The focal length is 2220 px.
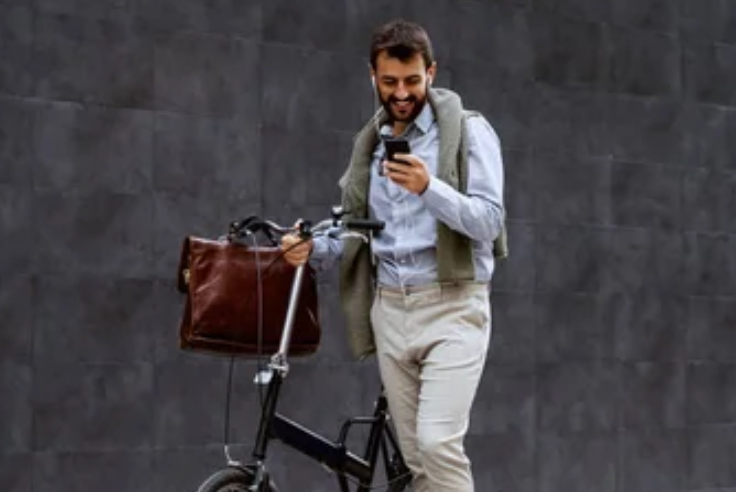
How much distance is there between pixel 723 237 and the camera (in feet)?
38.3

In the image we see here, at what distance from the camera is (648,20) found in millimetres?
11231

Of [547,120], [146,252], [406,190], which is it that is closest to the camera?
[406,190]

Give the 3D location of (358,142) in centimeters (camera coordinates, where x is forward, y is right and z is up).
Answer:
(745, -3, 35)

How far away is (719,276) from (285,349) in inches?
193

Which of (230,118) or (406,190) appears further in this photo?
(230,118)

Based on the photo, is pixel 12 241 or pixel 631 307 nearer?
pixel 12 241

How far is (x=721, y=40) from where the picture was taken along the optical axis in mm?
11693

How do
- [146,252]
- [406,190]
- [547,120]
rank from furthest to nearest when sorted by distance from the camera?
[547,120], [146,252], [406,190]

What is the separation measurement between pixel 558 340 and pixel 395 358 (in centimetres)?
336

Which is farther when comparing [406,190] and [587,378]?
[587,378]

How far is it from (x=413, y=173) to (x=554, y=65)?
154 inches

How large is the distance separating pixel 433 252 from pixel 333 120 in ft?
7.69

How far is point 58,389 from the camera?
27.5ft

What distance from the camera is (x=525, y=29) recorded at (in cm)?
1052

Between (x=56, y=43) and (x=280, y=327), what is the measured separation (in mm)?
1768

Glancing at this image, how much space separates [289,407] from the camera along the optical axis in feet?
30.7

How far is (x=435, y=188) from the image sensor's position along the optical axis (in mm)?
6928

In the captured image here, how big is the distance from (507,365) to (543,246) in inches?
24.3

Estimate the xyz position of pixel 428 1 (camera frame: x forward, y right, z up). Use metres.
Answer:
(10.02, 0.27, 1.10)

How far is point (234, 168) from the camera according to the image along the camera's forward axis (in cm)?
908

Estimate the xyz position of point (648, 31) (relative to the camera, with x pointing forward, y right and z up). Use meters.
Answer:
(11.23, 1.41, 1.08)

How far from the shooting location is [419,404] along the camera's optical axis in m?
7.32
